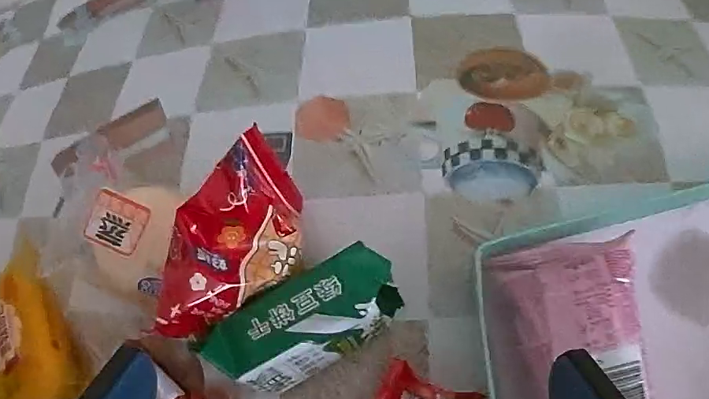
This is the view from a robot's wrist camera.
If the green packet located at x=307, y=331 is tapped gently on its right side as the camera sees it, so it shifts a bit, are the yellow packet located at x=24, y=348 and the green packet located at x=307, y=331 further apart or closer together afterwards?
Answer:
closer together
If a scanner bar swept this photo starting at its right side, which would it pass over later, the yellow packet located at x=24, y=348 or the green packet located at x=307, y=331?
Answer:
the yellow packet
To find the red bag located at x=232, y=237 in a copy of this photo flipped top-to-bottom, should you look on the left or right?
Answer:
left
